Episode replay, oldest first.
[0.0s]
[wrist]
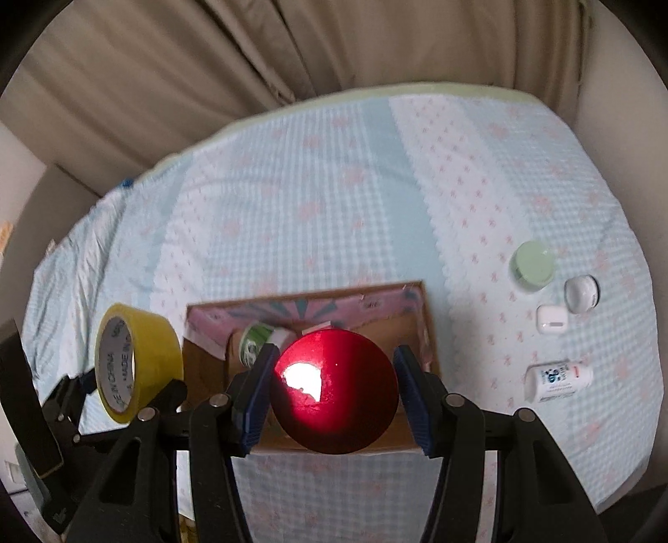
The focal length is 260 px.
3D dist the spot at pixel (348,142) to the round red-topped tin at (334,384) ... 52.1 centimeters.
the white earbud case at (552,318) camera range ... 26.2 centimeters.
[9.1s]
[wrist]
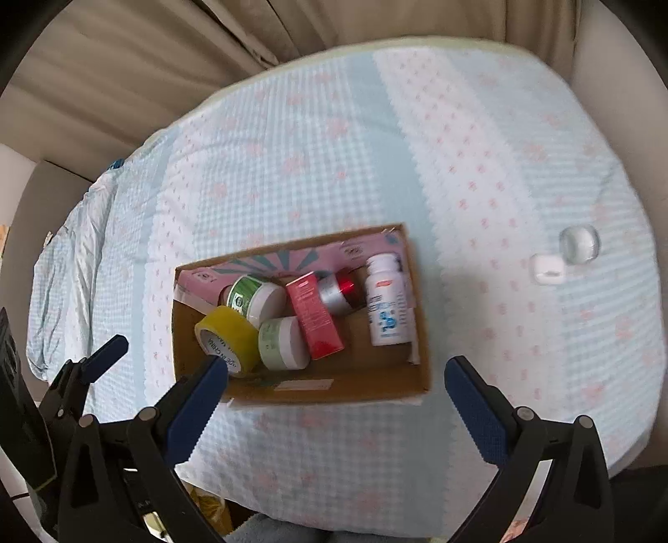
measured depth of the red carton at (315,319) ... 31.2 centimeters.
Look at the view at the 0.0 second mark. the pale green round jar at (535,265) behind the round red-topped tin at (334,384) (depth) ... 18.1 centimeters.
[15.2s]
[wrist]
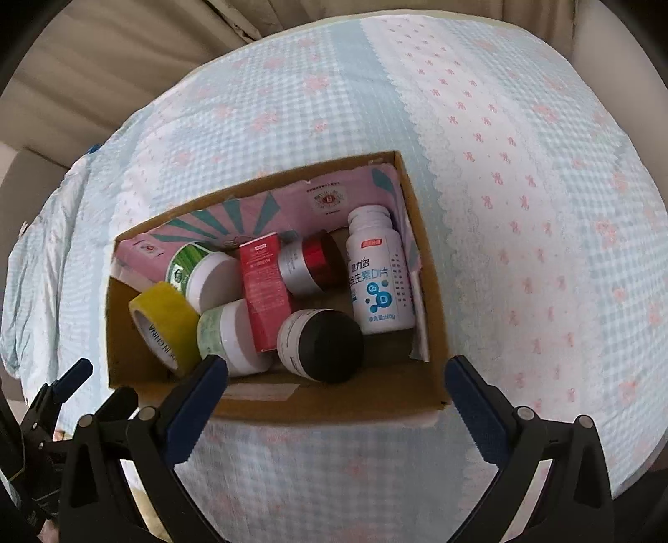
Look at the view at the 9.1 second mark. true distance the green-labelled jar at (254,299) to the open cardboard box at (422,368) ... 21.1 centimeters.
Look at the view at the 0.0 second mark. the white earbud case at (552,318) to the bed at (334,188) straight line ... 42.4 centimeters.
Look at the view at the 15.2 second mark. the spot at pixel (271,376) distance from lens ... 21.7 centimeters.
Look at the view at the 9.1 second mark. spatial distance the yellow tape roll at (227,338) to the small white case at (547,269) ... 42.6 centimeters.
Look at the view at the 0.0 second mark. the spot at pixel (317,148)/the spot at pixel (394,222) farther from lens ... The spot at pixel (317,148).
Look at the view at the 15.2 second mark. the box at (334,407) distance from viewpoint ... 14.2 centimeters.
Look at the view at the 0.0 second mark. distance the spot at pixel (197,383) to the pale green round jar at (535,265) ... 49.8 centimeters.
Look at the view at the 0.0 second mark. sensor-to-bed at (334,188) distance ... 44.8 centimeters.
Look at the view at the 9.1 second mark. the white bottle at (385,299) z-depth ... 28.5 centimeters.
